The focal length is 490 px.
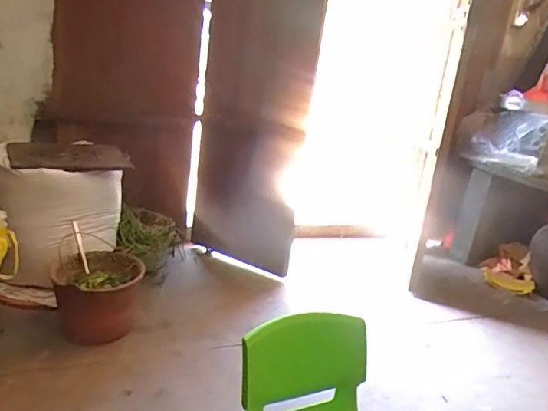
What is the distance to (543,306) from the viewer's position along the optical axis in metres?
2.505

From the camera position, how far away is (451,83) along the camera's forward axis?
2369 mm

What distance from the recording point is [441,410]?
1606 mm

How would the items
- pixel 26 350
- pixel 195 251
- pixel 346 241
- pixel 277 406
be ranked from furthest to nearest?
pixel 346 241, pixel 195 251, pixel 26 350, pixel 277 406

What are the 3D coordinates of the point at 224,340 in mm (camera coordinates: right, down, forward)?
(-179, 489, 1756)

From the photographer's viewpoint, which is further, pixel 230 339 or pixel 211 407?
pixel 230 339

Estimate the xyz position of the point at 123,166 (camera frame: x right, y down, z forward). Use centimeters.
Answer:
(-63.1, -16.2, 198.5)

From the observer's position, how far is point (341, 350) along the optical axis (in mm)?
1046

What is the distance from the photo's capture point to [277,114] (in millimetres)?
2572

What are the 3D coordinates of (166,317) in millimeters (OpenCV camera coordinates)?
(-408, 427, 1818)

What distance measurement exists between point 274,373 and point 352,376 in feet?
0.595

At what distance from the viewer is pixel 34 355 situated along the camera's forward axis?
157.6 centimetres

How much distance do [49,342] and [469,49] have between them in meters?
2.192

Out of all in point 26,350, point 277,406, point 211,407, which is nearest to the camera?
point 277,406

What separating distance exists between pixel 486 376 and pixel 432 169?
109.0 cm

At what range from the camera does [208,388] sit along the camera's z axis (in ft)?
5.011

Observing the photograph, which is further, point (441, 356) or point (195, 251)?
point (195, 251)

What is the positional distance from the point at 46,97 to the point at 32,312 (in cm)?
109.3

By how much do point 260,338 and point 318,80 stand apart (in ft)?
5.907

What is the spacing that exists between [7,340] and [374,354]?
1320 mm

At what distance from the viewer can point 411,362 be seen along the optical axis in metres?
1.820

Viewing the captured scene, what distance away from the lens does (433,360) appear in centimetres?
185.7

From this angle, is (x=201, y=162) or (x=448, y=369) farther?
(x=201, y=162)
